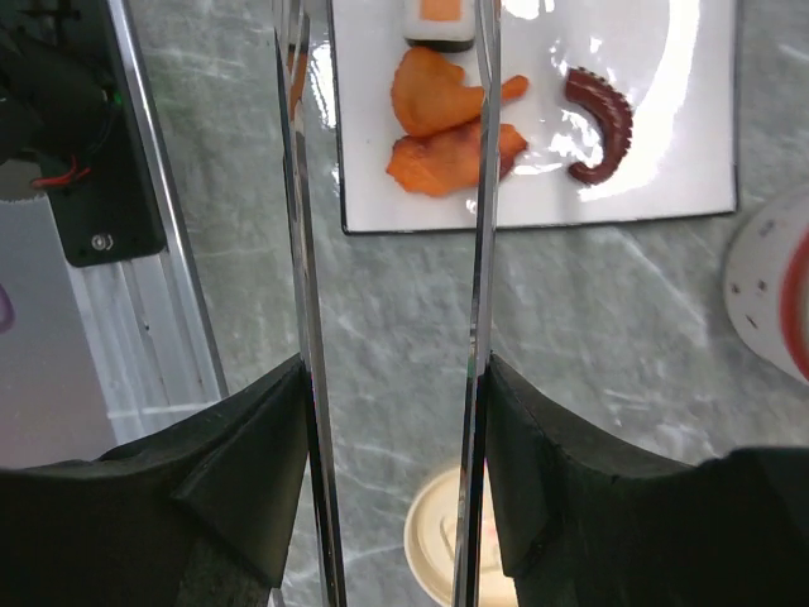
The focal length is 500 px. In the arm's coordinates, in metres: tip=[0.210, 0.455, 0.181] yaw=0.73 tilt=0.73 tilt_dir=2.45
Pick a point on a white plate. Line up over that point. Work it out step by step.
White plate: pixel (664, 51)
Going straight down, the gripper lands at: (442, 288)
Offset right in the image ≈ 0.118 m
Offset up in the image ≈ 0.130 m
Image right, in the arm's axes = (cos(yaw), sin(yaw)) = (cos(0.73), sin(0.73)) = (0.745, 0.667)
Image up, in the arm's axes = (-sin(yaw), cos(yaw)) = (-0.667, 0.745)
Move = offset right × image right + offset up × image up = 0.118 × (0.745, 0.667) + 0.130 × (-0.667, 0.745) = (0.001, 0.176) m
New position = tip + move = (0.210, 0.455) + (0.001, 0.176) = (0.211, 0.631) m
Length of the move = √(0.001² + 0.176²) = 0.176 m
Already lined up (within 0.02 m)? 0.176 ≥ 0.02, so no
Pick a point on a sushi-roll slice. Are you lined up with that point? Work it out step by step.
Sushi-roll slice: pixel (436, 24)
Going straight down, the gripper lands at: (442, 288)
Offset right in the image ≈ -0.001 m
Offset up in the image ≈ 0.143 m
Image right, in the arm's axes = (cos(yaw), sin(yaw)) = (cos(0.73), sin(0.73)) = (0.745, 0.667)
Image up, in the arm's axes = (-sin(yaw), cos(yaw)) = (-0.667, 0.745)
Move = offset right × image right + offset up × image up = -0.001 × (0.745, 0.667) + 0.143 × (-0.667, 0.745) = (-0.096, 0.106) m
New position = tip + move = (0.210, 0.455) + (-0.096, 0.106) = (0.114, 0.561) m
Length of the move = √((-0.096)² + 0.106²) = 0.143 m
Lined up (within 0.02 m)? 0.143 ≥ 0.02, so no
